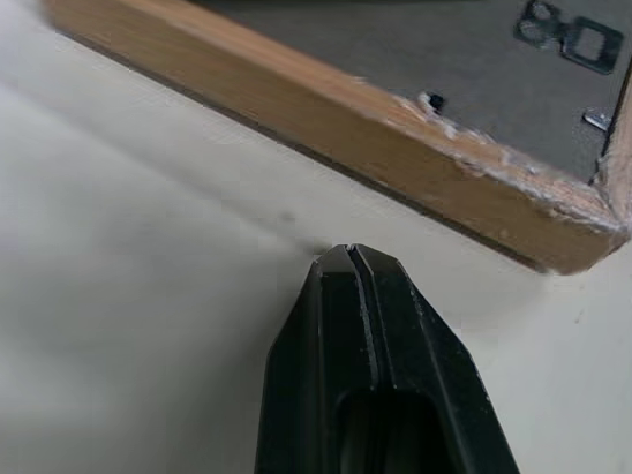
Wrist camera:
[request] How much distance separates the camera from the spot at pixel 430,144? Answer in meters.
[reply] 0.10 m
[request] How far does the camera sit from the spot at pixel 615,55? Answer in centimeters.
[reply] 11 cm
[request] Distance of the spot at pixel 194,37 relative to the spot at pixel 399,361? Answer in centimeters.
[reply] 8 cm
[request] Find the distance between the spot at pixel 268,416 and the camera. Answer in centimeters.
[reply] 6 cm
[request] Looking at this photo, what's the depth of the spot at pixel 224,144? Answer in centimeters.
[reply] 11 cm
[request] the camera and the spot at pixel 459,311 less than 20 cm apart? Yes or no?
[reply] yes
